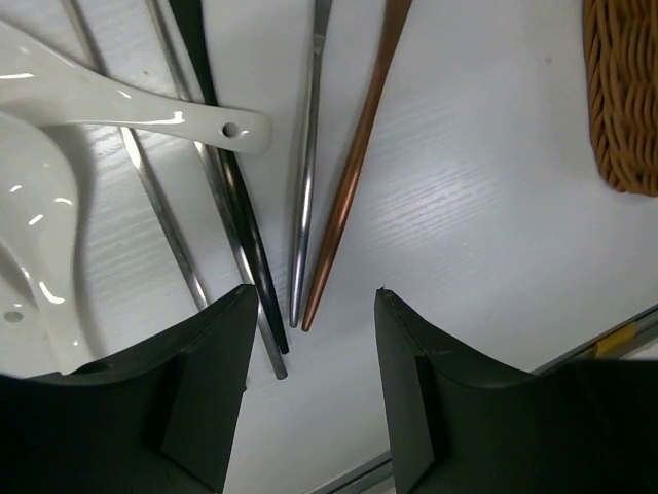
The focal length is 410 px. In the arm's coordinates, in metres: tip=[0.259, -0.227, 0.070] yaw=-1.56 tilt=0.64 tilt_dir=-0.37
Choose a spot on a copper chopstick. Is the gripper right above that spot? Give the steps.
Copper chopstick: pixel (350, 175)
Where the gripper would land: (285, 250)
Offset right in the image ≈ 0.031 m
Offset up in the image ≈ 0.038 m
Image right, in the arm's axes = (cos(yaw), sin(yaw)) = (cos(-1.56), sin(-1.56)) = (0.011, -1.000)
Image up, in the arm's axes = (-sin(yaw), cos(yaw)) = (1.000, 0.011)
Move = offset right × image right + offset up × image up = 0.031 × (0.011, -1.000) + 0.038 × (1.000, 0.011) = (0.038, -0.031) m
Target = tip + move = (0.259, -0.227) + (0.038, -0.031) = (0.297, -0.258) m
Distance to move = √(0.038² + (-0.031)²) = 0.049 m
Lined up (within 0.02 m)? 0.049 ≥ 0.02, so no
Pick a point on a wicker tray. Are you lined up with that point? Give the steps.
Wicker tray: pixel (622, 103)
Where the gripper would land: (285, 250)
Offset right in the image ≈ 0.172 m
Offset up in the image ≈ 0.074 m
Image right, in the arm's axes = (cos(yaw), sin(yaw)) = (cos(-1.56), sin(-1.56)) = (0.011, -1.000)
Image up, in the arm's axes = (-sin(yaw), cos(yaw)) = (1.000, 0.011)
Move = offset right × image right + offset up × image up = 0.172 × (0.011, -1.000) + 0.074 × (1.000, 0.011) = (0.076, -0.171) m
Target = tip + move = (0.259, -0.227) + (0.076, -0.171) = (0.335, -0.398) m
Distance to move = √(0.076² + (-0.171)²) = 0.187 m
Lined up (within 0.02 m)? 0.187 ≥ 0.02, so no
